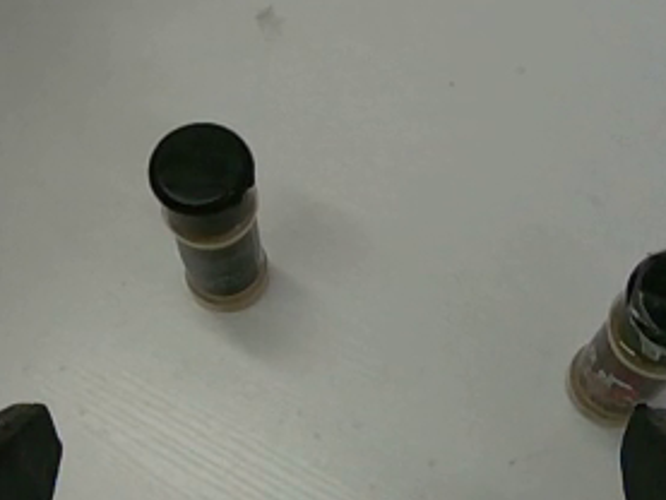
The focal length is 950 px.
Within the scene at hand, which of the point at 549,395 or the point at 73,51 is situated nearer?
the point at 549,395

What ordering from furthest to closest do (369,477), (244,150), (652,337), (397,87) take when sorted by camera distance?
(397,87) > (369,477) > (244,150) > (652,337)

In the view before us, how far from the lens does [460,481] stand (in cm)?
41.2

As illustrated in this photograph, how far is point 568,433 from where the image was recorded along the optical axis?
1.382 feet

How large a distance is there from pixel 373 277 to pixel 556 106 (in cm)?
13.8

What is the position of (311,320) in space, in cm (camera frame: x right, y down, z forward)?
(-1.0, 3.4, 44.6)

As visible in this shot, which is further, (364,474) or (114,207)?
(114,207)

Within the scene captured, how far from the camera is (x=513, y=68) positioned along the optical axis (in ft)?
1.667

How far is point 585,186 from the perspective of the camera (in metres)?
0.477

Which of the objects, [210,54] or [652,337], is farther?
[210,54]

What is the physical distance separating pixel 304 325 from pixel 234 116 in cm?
12.3

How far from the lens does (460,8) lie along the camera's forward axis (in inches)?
20.73

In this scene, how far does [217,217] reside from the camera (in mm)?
365

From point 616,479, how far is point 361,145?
8.04 inches

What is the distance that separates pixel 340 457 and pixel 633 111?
0.780ft

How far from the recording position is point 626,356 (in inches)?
14.23

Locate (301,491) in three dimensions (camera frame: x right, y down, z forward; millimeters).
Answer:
(-14, 106, 411)

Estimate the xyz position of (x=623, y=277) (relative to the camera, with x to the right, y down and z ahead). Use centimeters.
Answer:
(14.0, 1.3, 45.5)

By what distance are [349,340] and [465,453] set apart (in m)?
0.074

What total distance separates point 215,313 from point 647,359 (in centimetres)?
19.9

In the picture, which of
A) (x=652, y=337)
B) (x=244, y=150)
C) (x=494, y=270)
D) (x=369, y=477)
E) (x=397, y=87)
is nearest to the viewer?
(x=652, y=337)

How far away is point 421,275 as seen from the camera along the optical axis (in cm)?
45.6

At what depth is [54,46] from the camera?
1.697 ft
